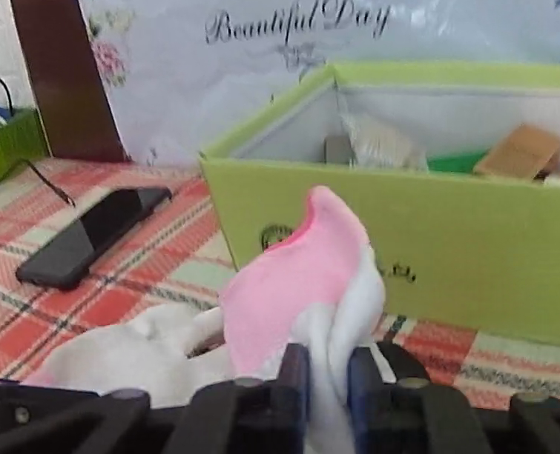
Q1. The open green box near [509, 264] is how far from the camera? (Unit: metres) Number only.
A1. 0.23

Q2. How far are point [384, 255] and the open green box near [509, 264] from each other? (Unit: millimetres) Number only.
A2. 63

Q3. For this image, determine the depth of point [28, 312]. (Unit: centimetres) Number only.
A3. 37

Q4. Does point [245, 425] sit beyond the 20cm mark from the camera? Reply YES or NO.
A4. NO

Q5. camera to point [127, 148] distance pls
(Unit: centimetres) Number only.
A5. 59

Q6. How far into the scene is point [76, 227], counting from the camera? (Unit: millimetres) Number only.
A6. 457

